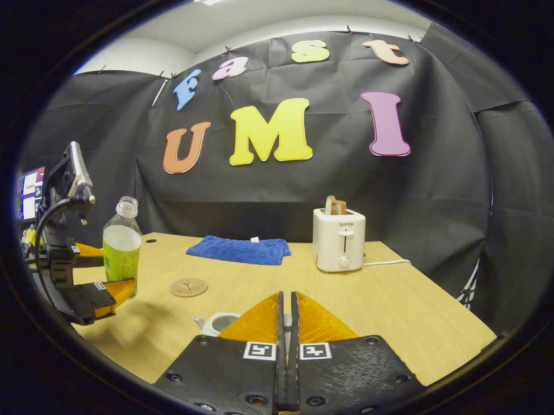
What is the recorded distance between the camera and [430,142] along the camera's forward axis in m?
0.452

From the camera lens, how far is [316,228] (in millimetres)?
520

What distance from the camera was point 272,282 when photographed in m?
0.405

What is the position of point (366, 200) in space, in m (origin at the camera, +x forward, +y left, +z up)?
(0.602, -0.320, 0.029)

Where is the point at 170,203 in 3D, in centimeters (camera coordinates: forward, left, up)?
(85.8, 56.8, 2.7)

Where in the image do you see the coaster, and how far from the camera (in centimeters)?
(188,286), 35.4 centimeters

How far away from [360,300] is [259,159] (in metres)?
0.646

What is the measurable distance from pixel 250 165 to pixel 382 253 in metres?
0.622

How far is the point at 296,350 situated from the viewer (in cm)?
6.1

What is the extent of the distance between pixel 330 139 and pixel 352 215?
0.354 metres

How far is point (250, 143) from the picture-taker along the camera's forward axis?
2.381ft

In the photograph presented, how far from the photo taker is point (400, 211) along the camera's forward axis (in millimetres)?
559

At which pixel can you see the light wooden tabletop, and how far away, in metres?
[381,300], 0.272 metres

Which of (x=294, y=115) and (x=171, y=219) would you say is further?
(x=171, y=219)

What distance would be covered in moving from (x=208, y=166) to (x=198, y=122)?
12.53 inches

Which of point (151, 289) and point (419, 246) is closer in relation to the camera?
point (151, 289)

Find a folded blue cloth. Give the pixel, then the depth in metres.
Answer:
[238, 250], 0.598 metres

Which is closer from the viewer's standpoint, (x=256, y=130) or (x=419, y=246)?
(x=419, y=246)

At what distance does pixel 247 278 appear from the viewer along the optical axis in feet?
1.405

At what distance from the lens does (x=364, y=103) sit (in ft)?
1.744

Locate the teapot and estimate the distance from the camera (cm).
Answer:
(216, 323), 18.2 cm
